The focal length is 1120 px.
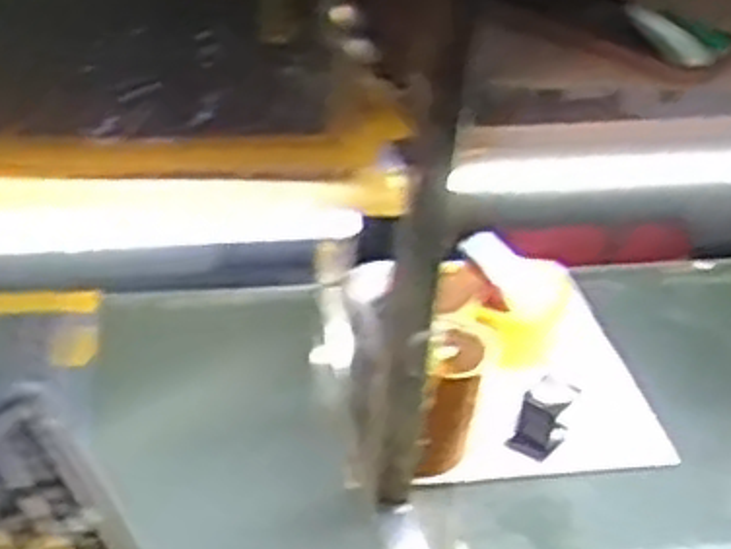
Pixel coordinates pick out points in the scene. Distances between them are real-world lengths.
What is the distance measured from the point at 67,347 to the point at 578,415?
44.0cm

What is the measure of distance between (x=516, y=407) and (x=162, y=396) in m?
0.31

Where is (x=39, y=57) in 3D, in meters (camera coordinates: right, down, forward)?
(-0.249, -0.166, 0.852)

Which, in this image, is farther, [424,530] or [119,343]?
[119,343]

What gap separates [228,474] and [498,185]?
0.39 m

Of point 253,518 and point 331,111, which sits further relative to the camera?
point 253,518

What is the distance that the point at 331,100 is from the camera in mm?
728

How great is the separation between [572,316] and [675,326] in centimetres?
9.2

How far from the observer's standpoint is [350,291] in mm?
1148

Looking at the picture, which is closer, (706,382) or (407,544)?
(407,544)

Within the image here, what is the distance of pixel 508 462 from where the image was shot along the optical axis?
92.3cm

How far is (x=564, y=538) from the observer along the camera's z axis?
86.8 centimetres

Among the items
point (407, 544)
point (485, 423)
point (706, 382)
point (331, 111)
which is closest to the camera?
point (331, 111)

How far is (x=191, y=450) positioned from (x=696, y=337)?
469 millimetres

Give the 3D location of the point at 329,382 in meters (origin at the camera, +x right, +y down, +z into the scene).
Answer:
(-0.034, 0.103, 1.070)

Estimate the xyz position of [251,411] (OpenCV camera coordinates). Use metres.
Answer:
(-0.105, 0.127, 1.033)

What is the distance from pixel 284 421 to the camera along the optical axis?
41.16 inches

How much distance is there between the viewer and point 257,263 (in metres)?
1.09

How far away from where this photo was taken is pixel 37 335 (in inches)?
38.33

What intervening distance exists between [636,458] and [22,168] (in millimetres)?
564

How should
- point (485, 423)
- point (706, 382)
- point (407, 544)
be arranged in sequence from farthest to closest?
point (706, 382)
point (485, 423)
point (407, 544)

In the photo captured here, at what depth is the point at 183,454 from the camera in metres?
0.99

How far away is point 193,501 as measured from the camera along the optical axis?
3.298 feet
